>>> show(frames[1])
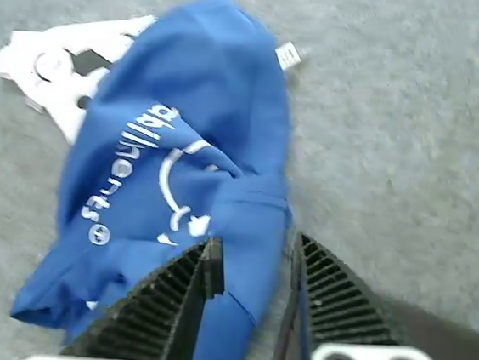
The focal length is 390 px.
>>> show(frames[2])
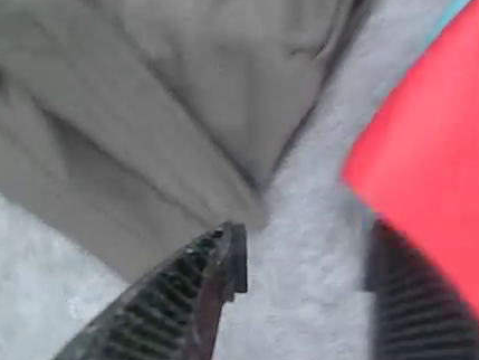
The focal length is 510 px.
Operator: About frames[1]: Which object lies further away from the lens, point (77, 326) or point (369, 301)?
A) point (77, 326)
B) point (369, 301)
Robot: A)
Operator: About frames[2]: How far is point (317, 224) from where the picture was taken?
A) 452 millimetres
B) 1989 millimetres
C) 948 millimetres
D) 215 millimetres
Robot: D)
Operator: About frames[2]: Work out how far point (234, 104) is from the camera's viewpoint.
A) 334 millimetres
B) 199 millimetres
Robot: B)
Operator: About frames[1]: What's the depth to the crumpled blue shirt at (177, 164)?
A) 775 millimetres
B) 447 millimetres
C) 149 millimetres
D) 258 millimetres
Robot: D)
